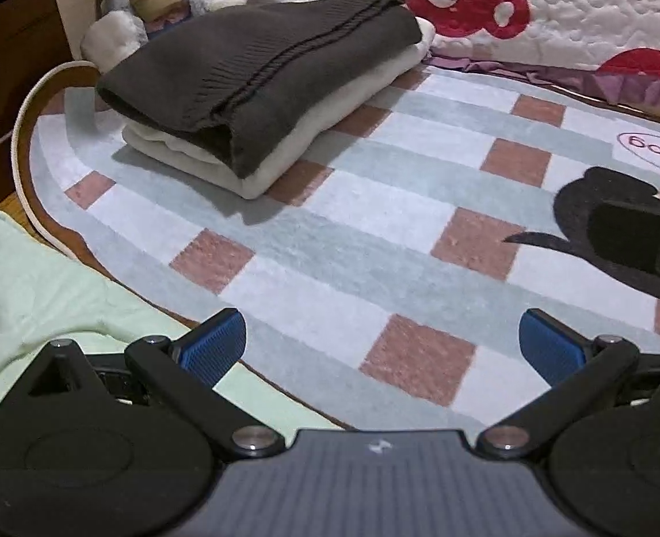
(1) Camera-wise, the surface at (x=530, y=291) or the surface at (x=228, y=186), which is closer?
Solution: The surface at (x=530, y=291) is the nearer one.
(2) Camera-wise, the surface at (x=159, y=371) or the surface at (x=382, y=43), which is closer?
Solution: The surface at (x=159, y=371) is the nearer one.
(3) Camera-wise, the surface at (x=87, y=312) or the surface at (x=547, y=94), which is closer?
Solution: The surface at (x=87, y=312) is the nearer one.
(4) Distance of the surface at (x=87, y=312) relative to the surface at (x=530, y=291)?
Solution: I'd say 375 mm.
